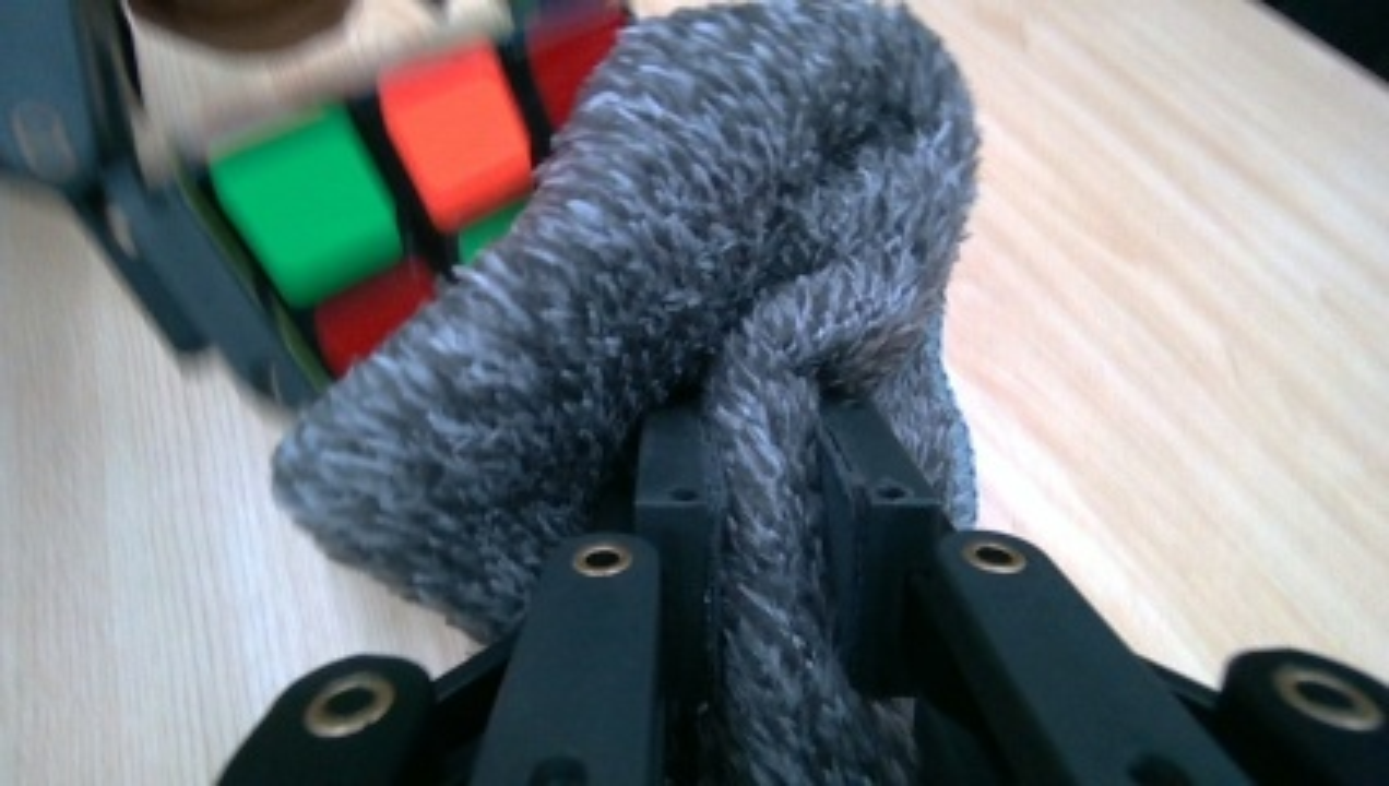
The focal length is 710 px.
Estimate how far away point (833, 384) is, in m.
0.093
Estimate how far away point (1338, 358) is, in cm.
25.2
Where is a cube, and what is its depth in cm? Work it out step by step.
Pixel: (368, 181)
Endpoints: (275, 140), (349, 282)
Span in pixels = √((349 - 275)² + (282 - 140)²) = 160 px
Physical span ≈ 2.2 cm
Distance = focal length × physical span / span in pixels = 710 × 2.2 / 160 = 9.8 cm
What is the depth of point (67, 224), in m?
0.213
